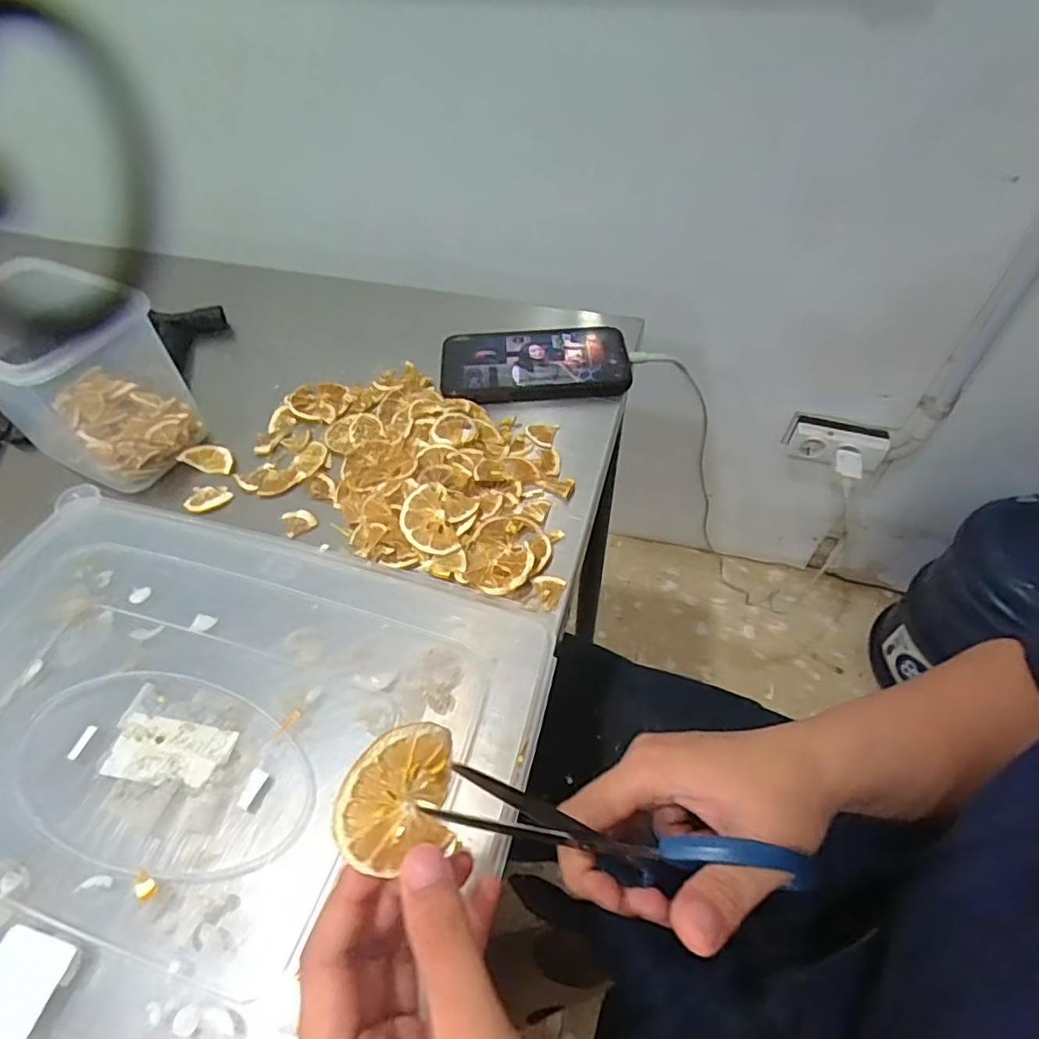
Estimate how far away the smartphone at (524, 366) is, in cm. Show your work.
Edges: (440, 372), (631, 361)
True span across the line of sight ≈ 15.9 cm
Span in pixels = √((631 - 440)² + (372 - 361)²) = 191 px
Focal length ≈ 600 px
Distance from the camera = focal length × true span / span in pixels = 600 × 15.9 / 191 = 49.9 cm
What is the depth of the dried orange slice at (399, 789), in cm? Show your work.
Edges: (393, 729), (393, 877)
True span across the line of sight ≈ 5.1 cm
Span in pixels = 877 - 729 = 148 px
Distance from the camera = focal length × true span / span in pixels = 600 × 5.1 / 148 = 20.7 cm
